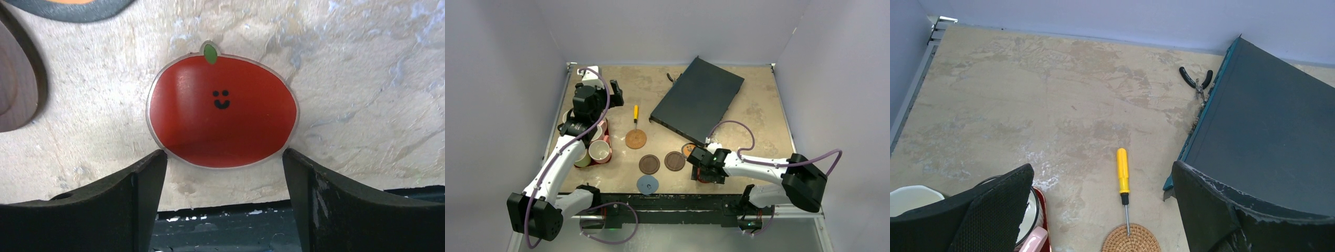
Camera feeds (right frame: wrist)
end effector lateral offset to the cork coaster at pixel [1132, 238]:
3.4 centimetres right.
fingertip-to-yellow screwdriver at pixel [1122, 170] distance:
25.3 centimetres.
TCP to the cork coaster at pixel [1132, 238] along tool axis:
3.0 centimetres.
